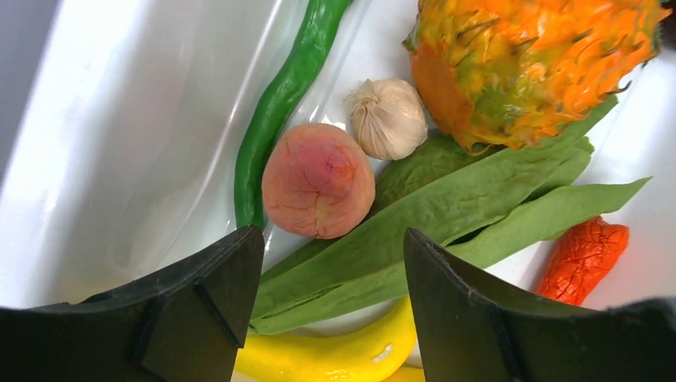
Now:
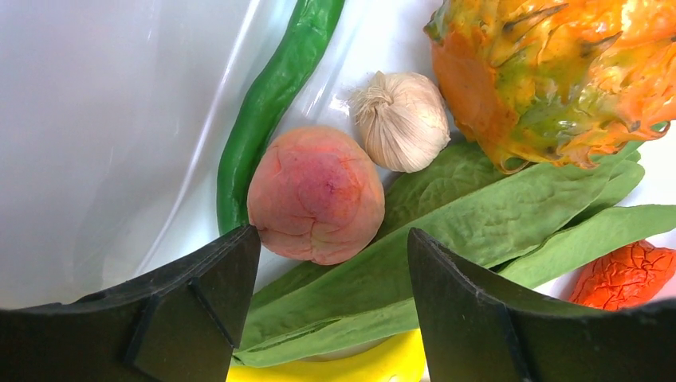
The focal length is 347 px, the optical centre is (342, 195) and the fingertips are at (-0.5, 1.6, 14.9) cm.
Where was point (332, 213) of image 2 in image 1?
[332, 187]
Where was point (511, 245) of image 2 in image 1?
[481, 216]
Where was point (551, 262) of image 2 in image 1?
[518, 233]
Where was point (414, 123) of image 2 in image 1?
[396, 117]
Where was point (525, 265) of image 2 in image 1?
[495, 234]
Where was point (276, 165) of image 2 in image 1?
[286, 152]
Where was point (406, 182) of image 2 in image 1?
[393, 170]
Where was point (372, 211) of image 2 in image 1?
[365, 188]
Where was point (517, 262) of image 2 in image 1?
[487, 230]
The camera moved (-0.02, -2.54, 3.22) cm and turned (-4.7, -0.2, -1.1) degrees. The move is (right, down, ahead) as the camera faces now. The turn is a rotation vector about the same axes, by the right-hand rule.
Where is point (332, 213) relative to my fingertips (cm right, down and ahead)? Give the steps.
In image 1: (332, 187)
Lens distortion: small
With the camera's turn undone = (332, 187) rotated by (4.7, 0.2, 1.1) degrees = (334, 158)
Parallax in y = 158 - 213 = -55 px
Pixels from centre = 158 - 195 = -37 px
Depth = (focal length × move down - pixels from centre × move ahead) / parallax = (347 × (-2.54) - (-37) × 3.22) / (-55) = (-881.38 - (-119.14)) / (-55) = -762.24 / (-55) = 13.9 cm
Right of the camera = (x - centre x) × depth / focal length = (332 - 342) × 13.9 / 347 = -0.4 cm
Down from the camera = (y - centre y) × depth / focal length = (213 - 195) × 13.9 / 347 = 0.7 cm
From the fingertips = (right, down, depth) - fingertips = (-0.4, 0.7, 13.9) - (-0.5, 1.6, 14.9) = (0.1, -0.9, -1.0) cm
Between the fingers? maybe
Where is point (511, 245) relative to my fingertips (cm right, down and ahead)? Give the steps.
In image 1: (481, 216)
Lens distortion: small
With the camera's turn undone = (481, 216) rotated by (4.7, 0.2, 1.1) degrees = (482, 190)
Parallax in y = 190 - 245 = -55 px
Pixels from centre = 190 - 195 = -5 px
Depth = (focal length × move down - pixels from centre × move ahead) / parallax = (347 × (-2.54) - (-5) × 3.22) / (-55) = (-881.38 - (-16.1)) / (-55) = -865.28 / (-55) = 15.7 cm
Right of the camera = (x - centre x) × depth / focal length = (511 - 342) × 15.7 / 347 = 7.6 cm
Down from the camera = (y - centre y) × depth / focal length = (245 - 195) × 15.7 / 347 = 2.3 cm
From the fingertips = (right, down, depth) - fingertips = (7.6, 2.3, 15.7) - (-0.5, 1.6, 14.9) = (8.1, 0.7, 0.8) cm
Between the fingers? no
